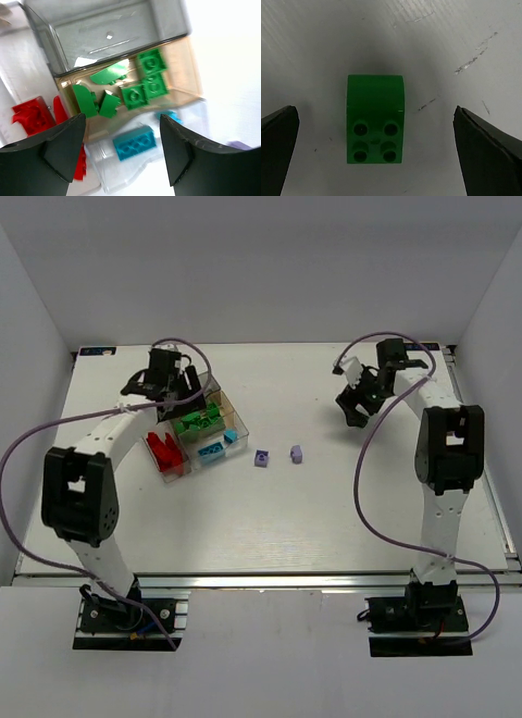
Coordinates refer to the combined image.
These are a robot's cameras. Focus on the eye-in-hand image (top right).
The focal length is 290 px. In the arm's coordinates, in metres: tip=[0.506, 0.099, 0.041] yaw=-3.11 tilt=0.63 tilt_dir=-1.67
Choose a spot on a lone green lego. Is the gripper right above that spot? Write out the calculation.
Lone green lego: pixel (375, 119)
Where the gripper would land: (374, 108)
Error right in the image ≈ 0.001 m
Error up in the image ≈ -0.006 m
Image right, in the arm's axes = (cos(yaw), sin(yaw)) = (cos(-3.11), sin(-3.11)) = (-1.000, -0.032)
Image up, in the arm's axes = (-sin(yaw), cos(yaw)) = (0.032, -1.000)
Move = error right × image right + error up × image up = 0.001 × (-1.000, -0.032) + (-0.006) × (0.032, -1.000) = (-0.001, 0.006) m
New position = tip + move = (0.506, 0.099) + (-0.001, 0.006) = (0.505, 0.105) m
Distance to move = √((-0.001)² + 0.006²) = 0.006 m
Lined up (within 0.02 m)? 0.006 < 0.02, so yes
